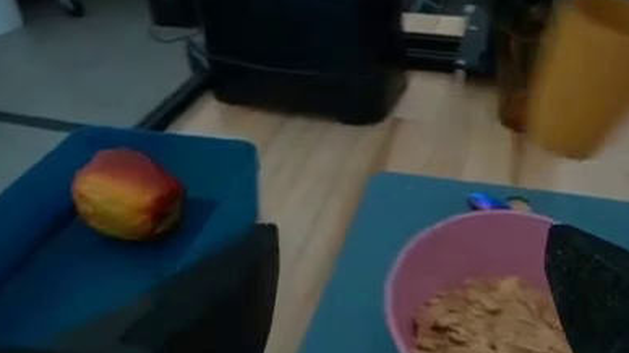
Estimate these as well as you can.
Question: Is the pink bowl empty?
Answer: No, there are brown flakes in it.

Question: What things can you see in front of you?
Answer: A red and yellow fruit, a blue tray, a pink bowl of flakes, a small shiny blue object, a blurry orange cup-like object and a black object in the background.

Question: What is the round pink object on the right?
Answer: It is a bowl.

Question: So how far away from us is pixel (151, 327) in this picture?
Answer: 6.7 cm

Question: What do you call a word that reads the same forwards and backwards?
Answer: A palindrome

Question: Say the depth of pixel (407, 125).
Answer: 58.7 cm

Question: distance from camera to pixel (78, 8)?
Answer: 366.8 cm

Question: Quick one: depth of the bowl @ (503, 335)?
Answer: 31.1 cm

